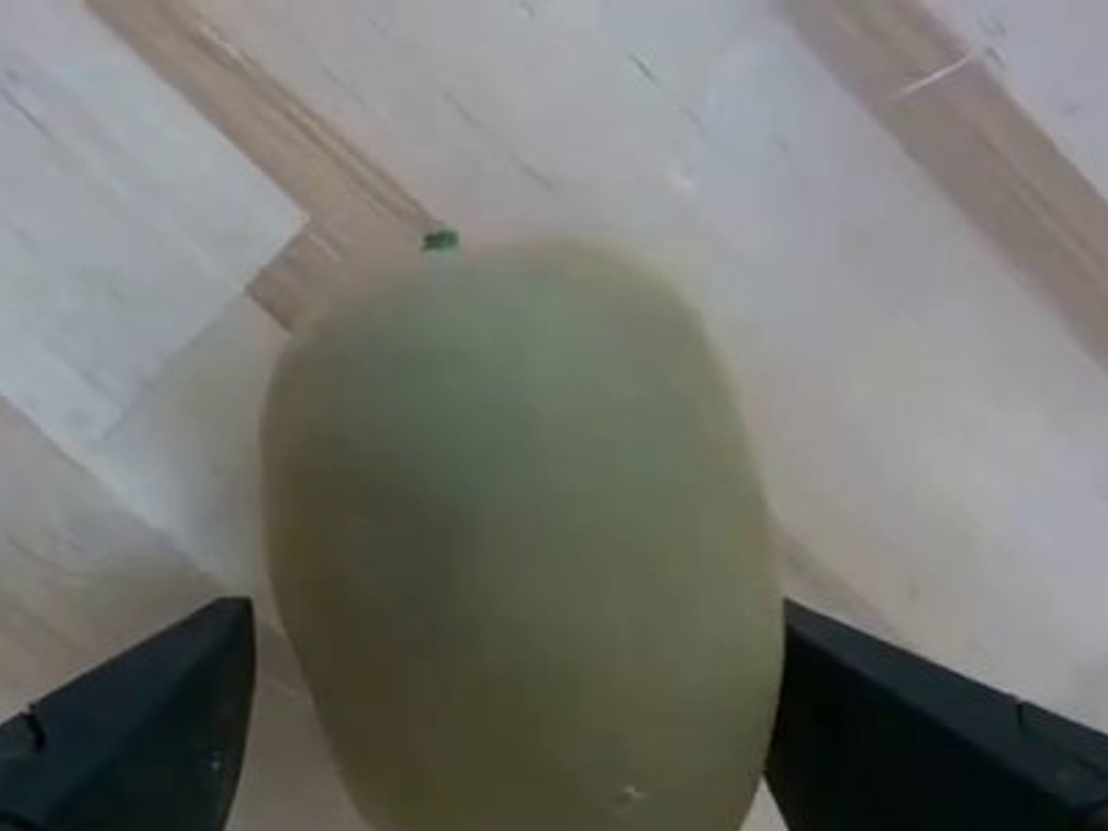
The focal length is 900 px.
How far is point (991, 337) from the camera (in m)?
0.132
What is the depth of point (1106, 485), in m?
0.135
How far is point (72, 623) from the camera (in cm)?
11.3
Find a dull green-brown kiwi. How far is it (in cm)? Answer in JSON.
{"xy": [521, 548], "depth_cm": 7.9}
